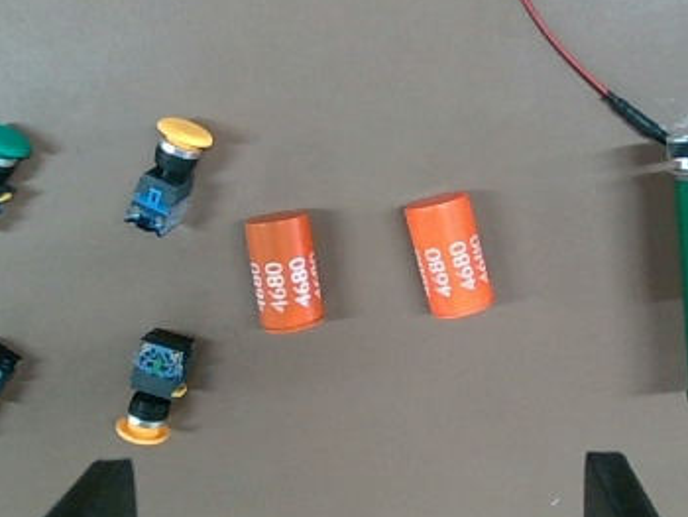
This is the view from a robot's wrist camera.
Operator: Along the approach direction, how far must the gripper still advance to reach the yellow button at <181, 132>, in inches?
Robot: 14.5
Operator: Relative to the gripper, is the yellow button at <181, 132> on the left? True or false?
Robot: true
